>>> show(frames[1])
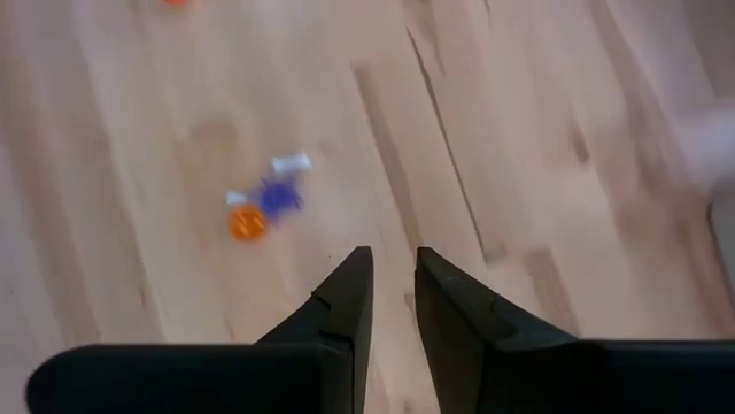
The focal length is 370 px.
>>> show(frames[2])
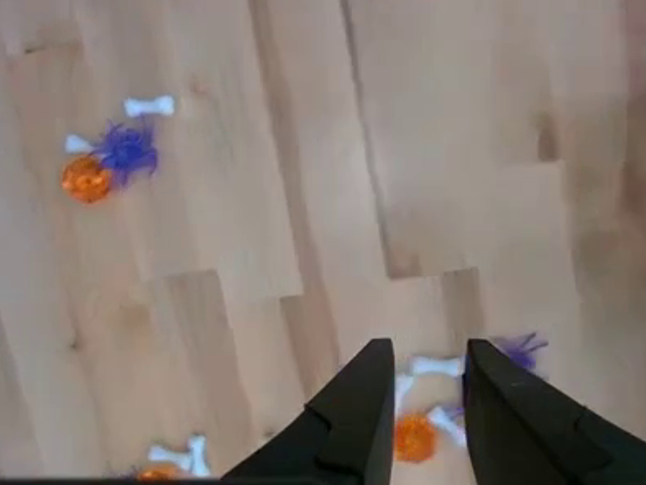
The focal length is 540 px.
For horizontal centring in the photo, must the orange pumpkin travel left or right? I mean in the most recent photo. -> right
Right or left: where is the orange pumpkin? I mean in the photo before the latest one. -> left
